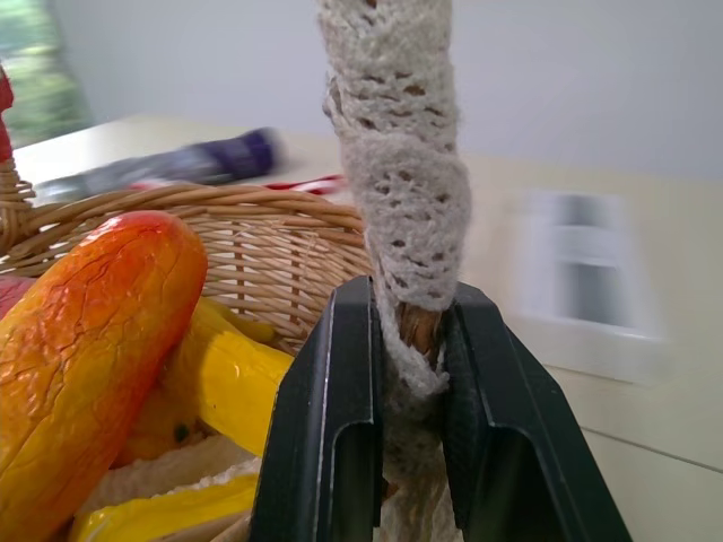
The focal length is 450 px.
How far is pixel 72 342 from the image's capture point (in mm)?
120

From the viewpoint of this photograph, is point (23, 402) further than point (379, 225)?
Yes

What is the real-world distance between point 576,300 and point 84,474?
0.806ft

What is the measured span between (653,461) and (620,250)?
0.155m

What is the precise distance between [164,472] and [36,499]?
0.036 meters

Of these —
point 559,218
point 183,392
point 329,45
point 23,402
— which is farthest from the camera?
point 559,218

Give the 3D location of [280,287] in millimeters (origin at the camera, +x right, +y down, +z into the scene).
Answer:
(-38, 9, 226)

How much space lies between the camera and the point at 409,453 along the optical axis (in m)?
0.073

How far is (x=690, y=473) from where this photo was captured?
0.193m

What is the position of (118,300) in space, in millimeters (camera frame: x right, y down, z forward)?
(-71, 9, 133)

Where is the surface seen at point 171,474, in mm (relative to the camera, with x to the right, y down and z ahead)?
(-58, 64, 139)

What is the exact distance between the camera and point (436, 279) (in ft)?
0.214

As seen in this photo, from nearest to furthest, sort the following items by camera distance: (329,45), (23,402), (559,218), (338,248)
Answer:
1. (329,45)
2. (23,402)
3. (338,248)
4. (559,218)

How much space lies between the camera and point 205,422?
0.528ft

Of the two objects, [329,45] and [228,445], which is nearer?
[329,45]

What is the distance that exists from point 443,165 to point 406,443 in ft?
0.145

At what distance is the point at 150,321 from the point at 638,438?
0.723ft

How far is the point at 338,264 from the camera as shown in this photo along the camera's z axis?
21.6 cm

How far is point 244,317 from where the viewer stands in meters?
0.230

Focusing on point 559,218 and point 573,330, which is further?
point 559,218

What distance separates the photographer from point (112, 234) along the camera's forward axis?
0.470ft

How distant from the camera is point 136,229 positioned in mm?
148
